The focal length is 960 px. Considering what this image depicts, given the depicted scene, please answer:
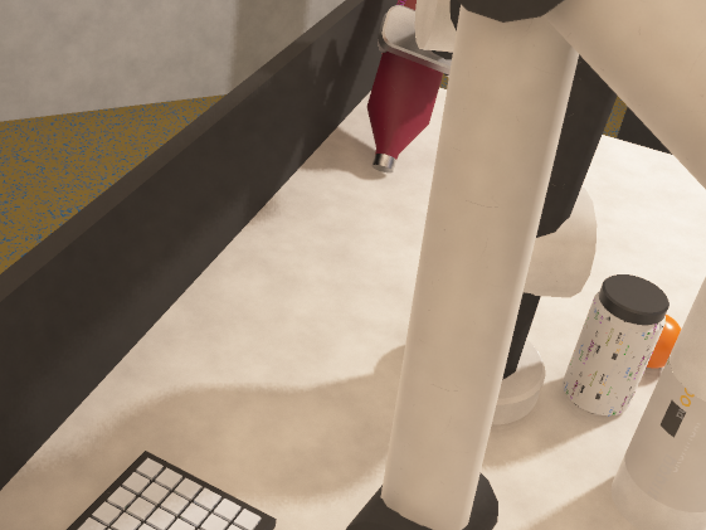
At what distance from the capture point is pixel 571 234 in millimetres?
837

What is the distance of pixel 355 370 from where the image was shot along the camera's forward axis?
962 millimetres

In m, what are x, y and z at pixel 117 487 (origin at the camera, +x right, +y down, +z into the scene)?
(-0.191, 0.181, 0.775)

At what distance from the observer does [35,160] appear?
2.813 meters

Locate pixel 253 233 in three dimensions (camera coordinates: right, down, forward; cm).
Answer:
(-11.8, -3.7, 113.4)

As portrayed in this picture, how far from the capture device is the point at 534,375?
3.100ft

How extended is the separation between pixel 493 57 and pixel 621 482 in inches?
20.76

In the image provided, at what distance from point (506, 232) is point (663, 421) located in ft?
1.220

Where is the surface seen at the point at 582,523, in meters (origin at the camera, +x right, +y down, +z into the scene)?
(0.200, 0.225, 0.845)

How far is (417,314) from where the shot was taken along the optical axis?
1.826 ft

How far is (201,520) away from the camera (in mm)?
760

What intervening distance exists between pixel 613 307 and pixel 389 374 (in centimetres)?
22.7

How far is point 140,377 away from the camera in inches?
35.60

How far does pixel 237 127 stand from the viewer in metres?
1.012

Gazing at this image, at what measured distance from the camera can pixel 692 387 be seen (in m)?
0.765
